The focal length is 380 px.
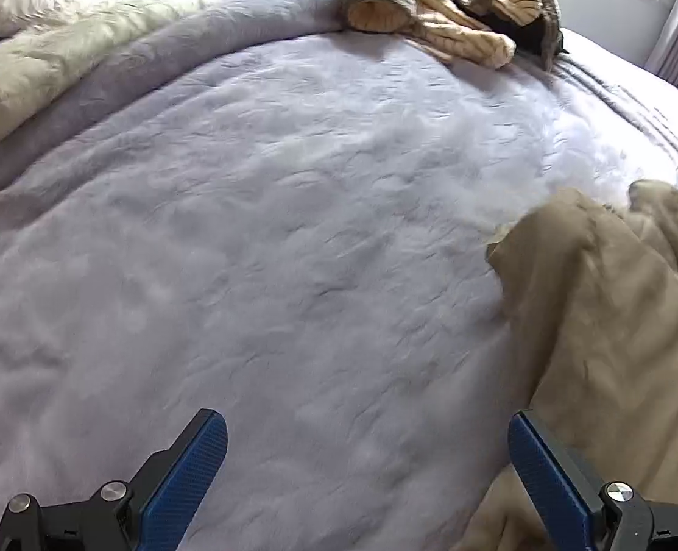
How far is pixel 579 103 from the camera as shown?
0.463 m

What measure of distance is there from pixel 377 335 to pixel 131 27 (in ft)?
1.448

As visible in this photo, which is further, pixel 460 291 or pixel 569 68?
pixel 569 68

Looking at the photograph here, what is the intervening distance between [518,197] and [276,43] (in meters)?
0.386

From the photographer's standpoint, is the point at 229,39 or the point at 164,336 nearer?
the point at 164,336

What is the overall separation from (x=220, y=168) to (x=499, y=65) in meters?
0.417

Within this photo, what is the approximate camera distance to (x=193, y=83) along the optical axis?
1.226ft

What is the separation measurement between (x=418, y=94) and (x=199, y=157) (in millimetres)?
252

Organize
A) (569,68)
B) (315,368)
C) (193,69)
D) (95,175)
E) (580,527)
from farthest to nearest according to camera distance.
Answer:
(569,68) > (193,69) > (95,175) > (315,368) > (580,527)

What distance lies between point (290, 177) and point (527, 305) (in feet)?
0.642

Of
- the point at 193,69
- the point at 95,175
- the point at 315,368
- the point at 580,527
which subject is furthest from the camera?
the point at 193,69

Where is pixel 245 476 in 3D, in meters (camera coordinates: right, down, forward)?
(-0.046, 0.094, 0.158)

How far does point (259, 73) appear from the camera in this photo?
1.307ft

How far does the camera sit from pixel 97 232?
24.5 centimetres

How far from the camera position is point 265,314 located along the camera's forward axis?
0.214 meters

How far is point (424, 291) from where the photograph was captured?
22.9 centimetres

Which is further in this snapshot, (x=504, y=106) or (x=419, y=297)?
(x=504, y=106)

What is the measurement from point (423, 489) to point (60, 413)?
203 mm

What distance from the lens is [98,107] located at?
31.9cm

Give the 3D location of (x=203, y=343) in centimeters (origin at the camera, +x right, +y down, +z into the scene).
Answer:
(-7.6, 3.7, 20.0)

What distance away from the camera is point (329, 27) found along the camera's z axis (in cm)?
51.2

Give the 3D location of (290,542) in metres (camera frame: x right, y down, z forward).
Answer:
(-0.024, 0.119, 0.139)

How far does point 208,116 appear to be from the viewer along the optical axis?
33.9 cm
